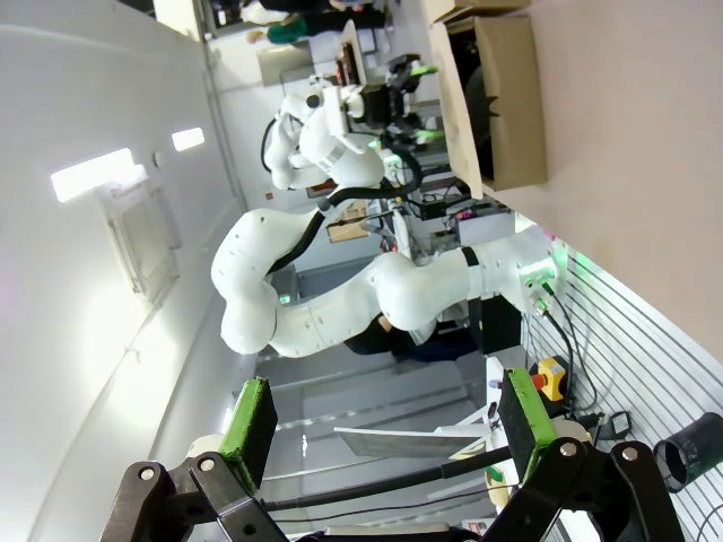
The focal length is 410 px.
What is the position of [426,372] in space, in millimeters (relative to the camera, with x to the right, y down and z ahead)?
(681, 953, 4175)

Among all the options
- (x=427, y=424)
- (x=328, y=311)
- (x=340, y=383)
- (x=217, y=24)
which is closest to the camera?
(x=328, y=311)

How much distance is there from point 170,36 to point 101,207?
9.191ft

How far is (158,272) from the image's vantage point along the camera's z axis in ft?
9.748

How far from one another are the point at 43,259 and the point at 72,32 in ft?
5.727

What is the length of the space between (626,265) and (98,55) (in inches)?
139.38

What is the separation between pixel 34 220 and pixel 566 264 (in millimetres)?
2364

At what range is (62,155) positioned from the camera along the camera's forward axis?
1.982m

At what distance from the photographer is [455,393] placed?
12.680ft

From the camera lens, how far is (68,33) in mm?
1976

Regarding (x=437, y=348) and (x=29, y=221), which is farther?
(x=437, y=348)

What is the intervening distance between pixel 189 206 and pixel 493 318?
3.074 meters

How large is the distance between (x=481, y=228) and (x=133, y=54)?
3.398 m

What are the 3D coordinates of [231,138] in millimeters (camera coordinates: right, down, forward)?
(-1835, -2008, 5392)

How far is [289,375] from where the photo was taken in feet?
14.648

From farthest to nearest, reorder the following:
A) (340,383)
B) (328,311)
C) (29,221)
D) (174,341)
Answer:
(340,383) > (174,341) > (29,221) > (328,311)

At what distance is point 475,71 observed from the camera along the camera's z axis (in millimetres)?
510

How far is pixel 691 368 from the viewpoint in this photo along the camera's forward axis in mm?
449

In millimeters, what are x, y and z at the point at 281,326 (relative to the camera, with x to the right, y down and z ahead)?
(-161, 95, 828)

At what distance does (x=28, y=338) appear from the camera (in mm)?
1516

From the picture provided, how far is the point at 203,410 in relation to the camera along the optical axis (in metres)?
3.148

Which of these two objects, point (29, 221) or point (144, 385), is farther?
point (144, 385)

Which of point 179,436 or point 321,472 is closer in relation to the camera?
point 179,436
